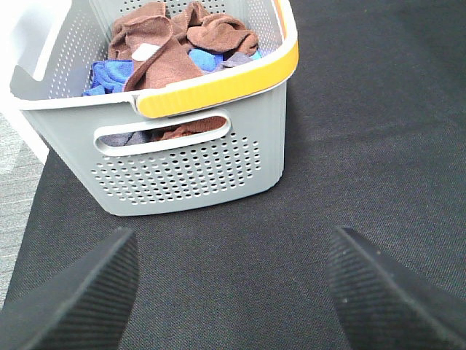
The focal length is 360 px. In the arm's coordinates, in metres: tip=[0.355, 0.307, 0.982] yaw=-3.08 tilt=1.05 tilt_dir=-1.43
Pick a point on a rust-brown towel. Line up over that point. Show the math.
Rust-brown towel: at (171, 44)
Where the gripper would land: below the picture
Offset right in the picture ≈ -0.096 m
Offset up in the picture ≈ 0.364 m
Picture right, in the arm's axes = (cos(yaw), sin(yaw)) = (cos(-3.08), sin(-3.08)) = (-0.998, -0.062)
Picture up, in the arm's axes = (-sin(yaw), cos(yaw)) = (0.062, -0.998)
Move = offset right × picture right + offset up × picture up = -0.096 × (-0.998, -0.062) + 0.364 × (0.062, -0.998) = (0.118, -0.357) m
Target = tip + move = (0.355, 0.307) + (0.118, -0.357) = (0.473, -0.050) m
Distance to move = √(0.118² + (-0.357)²) = 0.376 m
Lined up before the move (within 0.02 m)? 0.376 ≥ 0.02, so no
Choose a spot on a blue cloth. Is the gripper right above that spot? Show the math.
Blue cloth: at (109, 76)
Where the gripper would land: below the picture
Offset right in the picture ≈ -0.187 m
Offset up in the picture ≈ 0.346 m
Picture right, in the arm's axes = (cos(yaw), sin(yaw)) = (cos(-3.08), sin(-3.08)) = (-0.998, -0.062)
Picture up, in the arm's axes = (-sin(yaw), cos(yaw)) = (0.062, -0.998)
Move = offset right × picture right + offset up × picture up = -0.187 × (-0.998, -0.062) + 0.346 × (0.062, -0.998) = (0.208, -0.334) m
Target = tip + move = (0.355, 0.307) + (0.208, -0.334) = (0.563, -0.027) m
Distance to move = √(0.208² + (-0.334)²) = 0.393 m
Lined up (within 0.02 m)? 0.393 ≥ 0.02, so no
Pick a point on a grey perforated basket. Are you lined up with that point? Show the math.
Grey perforated basket: at (189, 164)
Where the gripper would land: below the picture
Offset right in the picture ≈ -0.059 m
Offset up in the picture ≈ 0.164 m
Picture right, in the arm's axes = (cos(yaw), sin(yaw)) = (cos(-3.08), sin(-3.08)) = (-0.998, -0.062)
Picture up, in the arm's axes = (-sin(yaw), cos(yaw)) = (0.062, -0.998)
Move = offset right × picture right + offset up × picture up = -0.059 × (-0.998, -0.062) + 0.164 × (0.062, -0.998) = (0.069, -0.160) m
Target = tip + move = (0.355, 0.307) + (0.069, -0.160) = (0.424, 0.147) m
Distance to move = √(0.069² + (-0.160)²) = 0.174 m
Lined up (within 0.02 m)? 0.174 ≥ 0.02, so no
